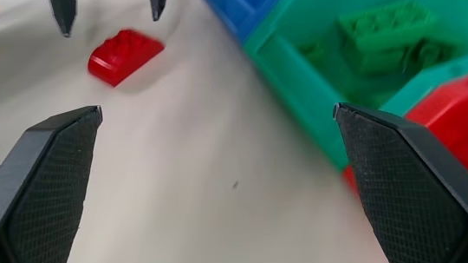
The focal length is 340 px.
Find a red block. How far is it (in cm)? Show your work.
Location: (124, 53)
Endpoints: (95, 75), (147, 35)
Apparent span = sqrt((147 - 95)**2 + (75 - 35)**2) = 66 px
True span ~ 5.4 cm
Distance from the camera = focal length * true span / apparent span = 340 * 5.4 / 66 = 27.8 cm
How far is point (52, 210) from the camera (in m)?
0.068
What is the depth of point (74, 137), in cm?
8.0
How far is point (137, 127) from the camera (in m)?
0.242
